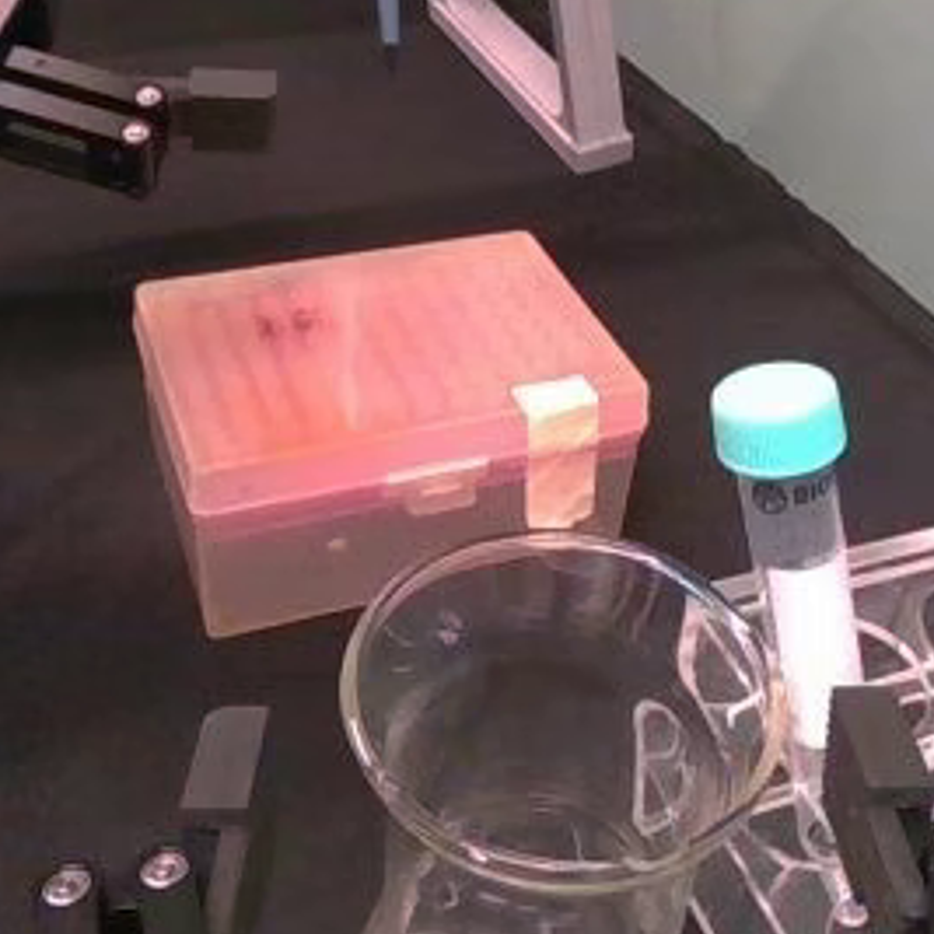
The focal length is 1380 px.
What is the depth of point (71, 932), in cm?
12.6
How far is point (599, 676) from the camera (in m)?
0.162
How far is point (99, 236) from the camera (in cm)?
48.2
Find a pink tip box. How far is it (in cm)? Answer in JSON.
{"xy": [365, 411], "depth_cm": 33.3}
